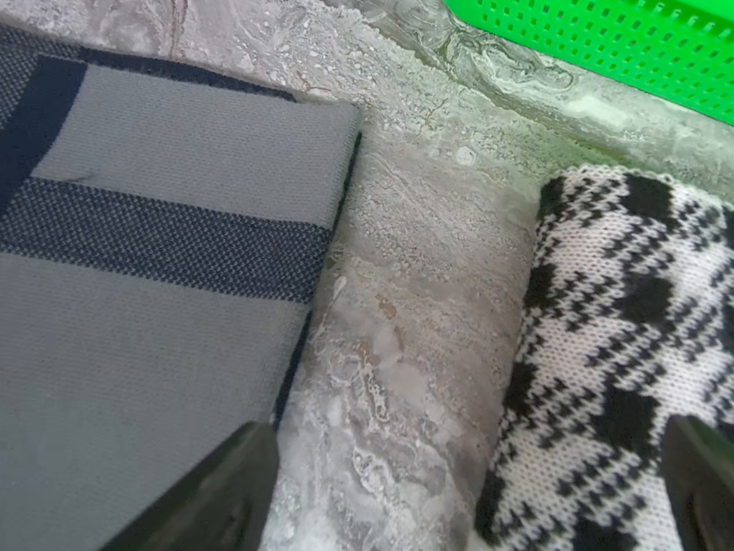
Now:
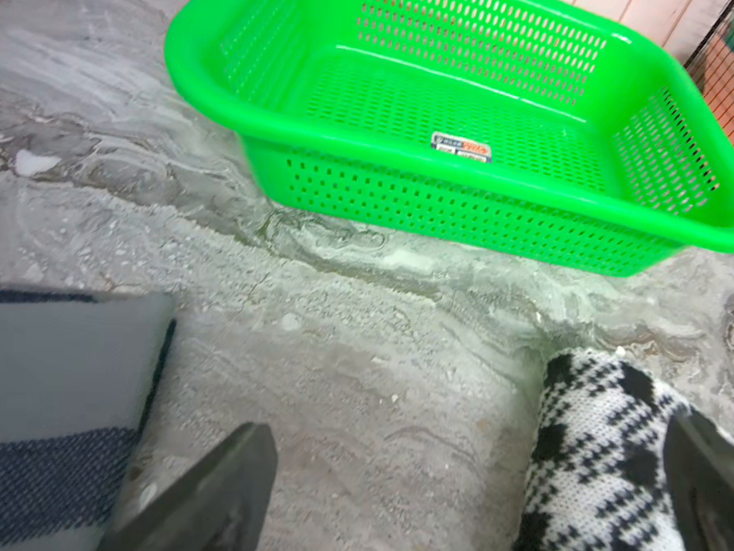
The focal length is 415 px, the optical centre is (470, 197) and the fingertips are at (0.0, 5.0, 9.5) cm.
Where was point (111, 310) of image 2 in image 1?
[307, 111]
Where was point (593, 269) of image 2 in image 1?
out of view
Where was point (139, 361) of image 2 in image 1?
[332, 166]
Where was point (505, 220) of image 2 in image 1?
out of view
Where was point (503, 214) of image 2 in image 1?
out of view
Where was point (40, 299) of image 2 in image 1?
[252, 90]
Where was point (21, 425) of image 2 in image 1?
[246, 202]
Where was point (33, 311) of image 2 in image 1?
[248, 101]
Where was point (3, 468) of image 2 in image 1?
[236, 235]
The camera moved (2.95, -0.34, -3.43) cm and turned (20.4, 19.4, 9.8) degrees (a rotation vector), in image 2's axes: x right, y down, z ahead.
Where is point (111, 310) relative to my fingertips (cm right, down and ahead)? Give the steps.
Same point in image 1: (307, 111)
Lens distortion: small
Corrected for the turn = (307, 111) rotated by (-20.4, -19.4, -9.8) degrees = (108, 309)
Parallax in x = 108 − 111 = -3 px, too small to triangulate
Depth ≈ 18.7 cm
Right of the camera ≈ -16.2 cm
Down from the camera ≈ 4.8 cm
Offset = (right, down, depth) − fingertips = (-16.2, 4.8, 18.7) − (0.0, 5.0, 9.5) = (-16.2, -0.2, 9.2) cm
Between the fingers? no
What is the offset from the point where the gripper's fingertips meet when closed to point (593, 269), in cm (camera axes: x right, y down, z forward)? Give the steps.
Same point in image 1: out of view, so can't triangulate
Depth ≈ 30.6 cm
Right of the camera ≈ 9.1 cm
Down from the camera ≈ 5.0 cm
Offset = (right, down, depth) − fingertips = (9.1, 5.0, 30.6) − (0.0, 5.0, 9.5) = (9.1, 0.0, 21.1) cm
Between the fingers? no
